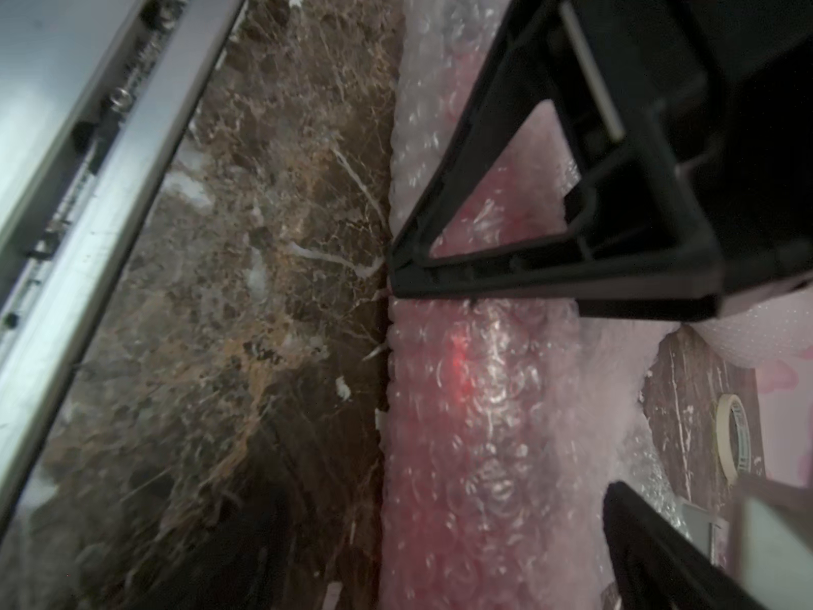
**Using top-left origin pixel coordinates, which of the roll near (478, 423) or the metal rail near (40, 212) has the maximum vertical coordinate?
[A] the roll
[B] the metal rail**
A

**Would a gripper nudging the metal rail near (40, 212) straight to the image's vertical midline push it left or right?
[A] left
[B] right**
B

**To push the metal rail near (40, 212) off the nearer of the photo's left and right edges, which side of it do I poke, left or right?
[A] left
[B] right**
B

